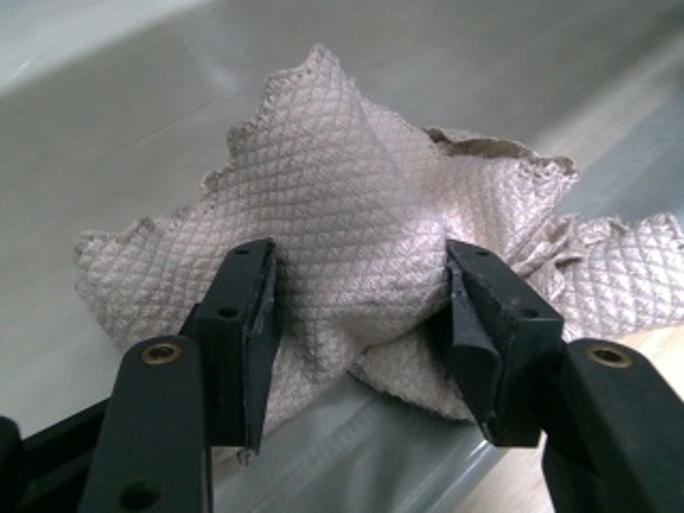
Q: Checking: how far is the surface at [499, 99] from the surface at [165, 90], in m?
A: It's about 0.108 meters.
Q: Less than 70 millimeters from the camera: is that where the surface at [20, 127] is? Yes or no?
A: no
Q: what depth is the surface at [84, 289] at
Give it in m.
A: About 0.093 meters.
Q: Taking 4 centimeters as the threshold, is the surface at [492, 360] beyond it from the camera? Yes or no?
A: yes
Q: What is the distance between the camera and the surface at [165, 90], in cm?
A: Maybe 14.7 centimeters.
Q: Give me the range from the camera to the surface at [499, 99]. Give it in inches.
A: About 5.9 inches.
